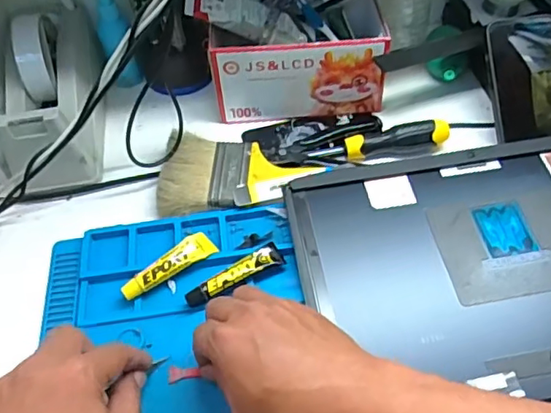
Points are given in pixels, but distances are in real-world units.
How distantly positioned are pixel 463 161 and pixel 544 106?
1.091 ft

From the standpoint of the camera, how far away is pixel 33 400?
0.318 metres

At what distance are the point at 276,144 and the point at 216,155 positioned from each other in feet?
0.234

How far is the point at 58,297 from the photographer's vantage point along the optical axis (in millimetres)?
469

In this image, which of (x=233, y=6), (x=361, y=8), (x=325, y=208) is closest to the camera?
(x=325, y=208)

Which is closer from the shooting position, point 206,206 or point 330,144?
point 206,206

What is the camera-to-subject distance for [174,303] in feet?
1.511

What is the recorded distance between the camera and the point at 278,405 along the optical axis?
0.320m

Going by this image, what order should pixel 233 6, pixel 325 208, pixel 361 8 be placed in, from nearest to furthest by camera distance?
1. pixel 325 208
2. pixel 233 6
3. pixel 361 8

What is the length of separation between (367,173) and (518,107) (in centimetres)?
47.4

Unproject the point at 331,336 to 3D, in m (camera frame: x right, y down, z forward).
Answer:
(0.035, 0.081, 0.346)

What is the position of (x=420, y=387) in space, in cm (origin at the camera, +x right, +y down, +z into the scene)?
(8.2, 10.2, 31.1)

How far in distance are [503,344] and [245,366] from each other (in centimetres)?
20.8

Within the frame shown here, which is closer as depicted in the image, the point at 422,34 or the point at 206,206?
the point at 206,206

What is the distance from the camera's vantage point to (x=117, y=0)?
589mm

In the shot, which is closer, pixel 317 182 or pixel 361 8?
pixel 317 182

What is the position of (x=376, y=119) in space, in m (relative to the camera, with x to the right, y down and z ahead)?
(0.111, -0.095, 0.601)

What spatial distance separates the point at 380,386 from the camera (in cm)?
31.4

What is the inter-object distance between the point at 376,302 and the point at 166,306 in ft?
0.563

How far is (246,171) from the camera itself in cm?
52.6

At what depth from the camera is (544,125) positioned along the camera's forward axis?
0.766 meters

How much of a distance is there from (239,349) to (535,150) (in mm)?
362

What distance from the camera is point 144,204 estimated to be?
21.29 inches
